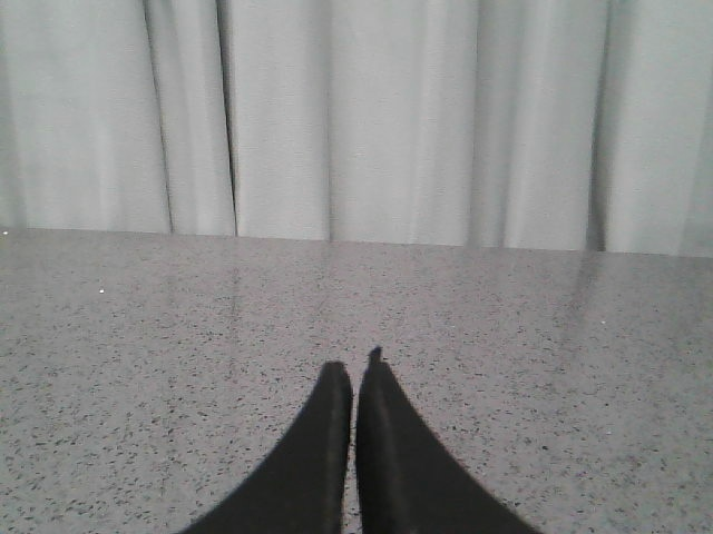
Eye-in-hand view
Point (251,215) is how far from the camera (cm)? Leave out the unit. 62.0
am i right that point (44,149) is further from camera than point (404,484) Yes.
Report the depth value at point (66,327). I need it in cm. Leave out the unit. 40.6
Estimate the distance that separates point (206,114) and point (203,326). I need it in cm. Leave out the unit. 27.6
how far away is point (206,114) from the camera in this shot
I need it in cm. Leave out the unit. 59.1
If I drew a straight line from point (251,215) to point (98,375), how long would it be (cm)? Leave out the unit. 30.3
Using depth, how far is point (44,149) from point (404,484) (cm)? Leave out the unit. 67.9
